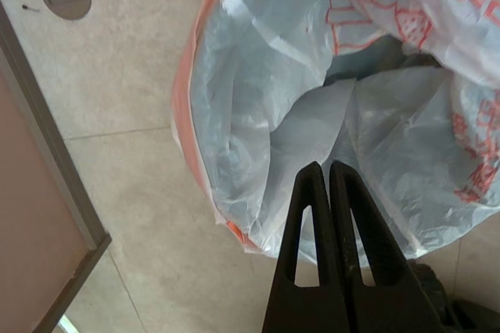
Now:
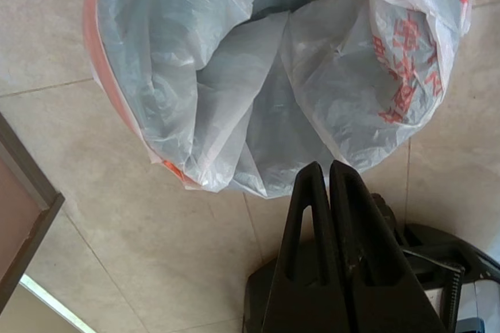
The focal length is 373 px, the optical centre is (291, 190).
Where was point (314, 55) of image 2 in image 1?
[382, 124]
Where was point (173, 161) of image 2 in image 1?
[238, 223]
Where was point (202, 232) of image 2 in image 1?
[239, 287]
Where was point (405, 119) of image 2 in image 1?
[483, 200]
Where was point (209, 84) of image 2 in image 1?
[278, 147]
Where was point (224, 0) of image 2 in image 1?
[301, 68]
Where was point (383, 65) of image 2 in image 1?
[460, 142]
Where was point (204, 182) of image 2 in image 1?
[267, 248]
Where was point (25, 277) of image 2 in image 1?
[63, 317]
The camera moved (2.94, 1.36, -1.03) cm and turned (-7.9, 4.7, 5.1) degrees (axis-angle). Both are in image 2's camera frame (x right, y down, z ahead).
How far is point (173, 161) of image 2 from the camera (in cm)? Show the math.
Same point in image 1: (238, 223)
Lens distortion: small
Corrected for the turn = (238, 223) rotated by (7.9, -4.7, -5.1) degrees = (207, 178)
Shift in x = 207 - 173 = 34 px
Pixels from centre = 207 - 291 = -84 px
Depth = (focal length · move right - pixels from centre · move ahead) / shift = (373 · 2.94 - (-84) · (-1.03)) / 34 = (1096.62 - 86.52) / 34 = 1010.1 / 34 = 29.7 cm
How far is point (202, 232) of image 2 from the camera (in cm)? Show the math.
Same point in image 1: (239, 287)
Lens distortion: small
Corrected for the turn = (239, 287) rotated by (7.9, -4.7, -5.1) degrees = (216, 240)
Shift in x = 216 - 202 = 14 px
Pixels from centre = 216 - 291 = -75 px
Depth = (focal length · move right - pixels from centre · move ahead) / shift = (373 · 2.94 - (-75) · (-1.03)) / 14 = (1096.62 - 77.25) / 14 = 1019.37 / 14 = 72.8 cm
